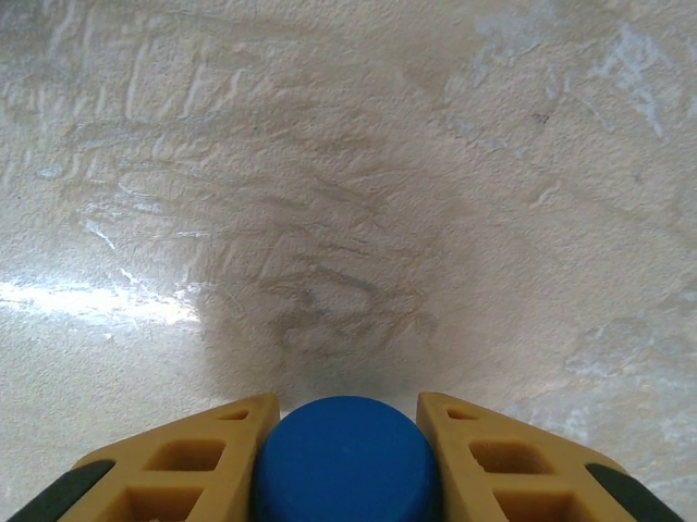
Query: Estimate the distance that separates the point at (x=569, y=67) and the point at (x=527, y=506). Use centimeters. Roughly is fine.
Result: approx. 7 cm
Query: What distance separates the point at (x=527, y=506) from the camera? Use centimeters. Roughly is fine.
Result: approx. 6 cm
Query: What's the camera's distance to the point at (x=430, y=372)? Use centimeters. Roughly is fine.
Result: approx. 10 cm
